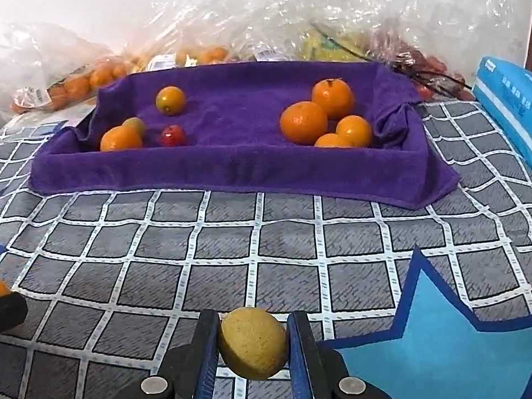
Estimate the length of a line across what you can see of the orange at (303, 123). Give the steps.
True size ≈ 4.2 cm
Endpoints: (279, 123), (327, 123)
Size in pixels = 327 − 279 = 48 px
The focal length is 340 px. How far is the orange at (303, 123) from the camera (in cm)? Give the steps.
Distance = focal length × true size / size in pixels = 340 × 4.2 / 48 = 29.8 cm
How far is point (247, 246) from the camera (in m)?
0.220
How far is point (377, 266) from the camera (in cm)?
19.9
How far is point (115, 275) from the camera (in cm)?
21.3
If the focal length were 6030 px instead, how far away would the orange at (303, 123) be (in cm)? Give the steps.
Distance = focal length × true size / size in pixels = 6030 × 4.2 / 48 = 527.6 cm
